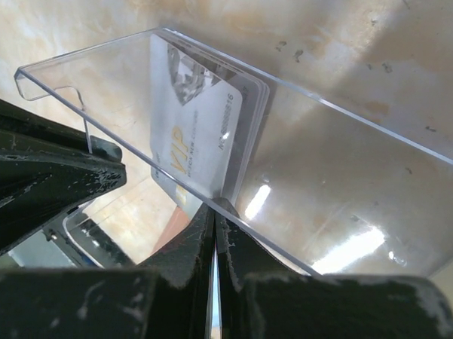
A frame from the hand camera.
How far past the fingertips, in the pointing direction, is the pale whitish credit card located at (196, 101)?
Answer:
About 23 mm.
